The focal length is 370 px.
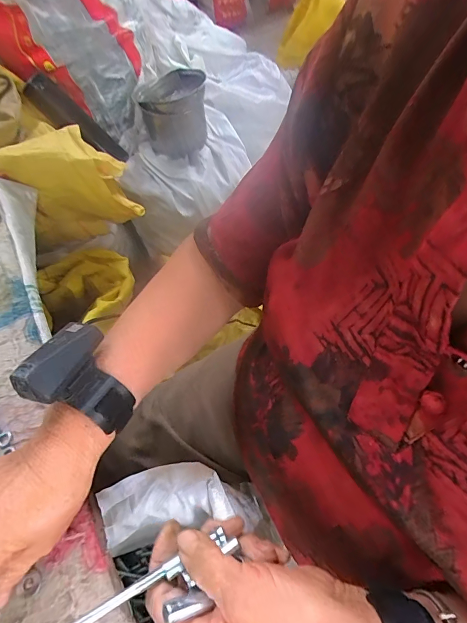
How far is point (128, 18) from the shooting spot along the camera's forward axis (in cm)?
84.7

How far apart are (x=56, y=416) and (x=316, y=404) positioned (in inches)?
7.88

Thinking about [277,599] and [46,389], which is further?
[46,389]

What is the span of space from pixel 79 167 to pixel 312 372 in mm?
498

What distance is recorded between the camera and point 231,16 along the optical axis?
212.1 cm

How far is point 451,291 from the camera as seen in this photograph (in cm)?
16.7

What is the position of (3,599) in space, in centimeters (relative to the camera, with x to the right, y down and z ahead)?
(-16.5, 20.6, 26.7)

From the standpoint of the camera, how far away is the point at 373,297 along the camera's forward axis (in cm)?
22.4

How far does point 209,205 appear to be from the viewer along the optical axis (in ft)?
2.511

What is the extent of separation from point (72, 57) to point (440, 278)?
877mm

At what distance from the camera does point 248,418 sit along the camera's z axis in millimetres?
367

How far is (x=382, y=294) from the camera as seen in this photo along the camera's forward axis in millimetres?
220

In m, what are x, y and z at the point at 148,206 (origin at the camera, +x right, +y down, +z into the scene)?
(-0.176, -0.216, 0.769)

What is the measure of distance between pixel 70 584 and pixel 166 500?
111mm

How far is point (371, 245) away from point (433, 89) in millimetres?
79

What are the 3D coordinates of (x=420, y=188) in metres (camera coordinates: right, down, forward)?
(0.095, -0.063, 0.189)

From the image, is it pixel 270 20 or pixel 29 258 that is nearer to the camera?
pixel 29 258

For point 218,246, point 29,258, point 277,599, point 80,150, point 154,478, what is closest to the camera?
point 277,599

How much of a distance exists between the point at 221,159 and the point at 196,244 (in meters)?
0.556

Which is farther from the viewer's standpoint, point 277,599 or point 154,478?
point 154,478

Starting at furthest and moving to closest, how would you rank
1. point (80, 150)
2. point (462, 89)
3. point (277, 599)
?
point (80, 150) > point (277, 599) > point (462, 89)

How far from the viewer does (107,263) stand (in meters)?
0.743

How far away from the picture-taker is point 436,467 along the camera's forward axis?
0.204m
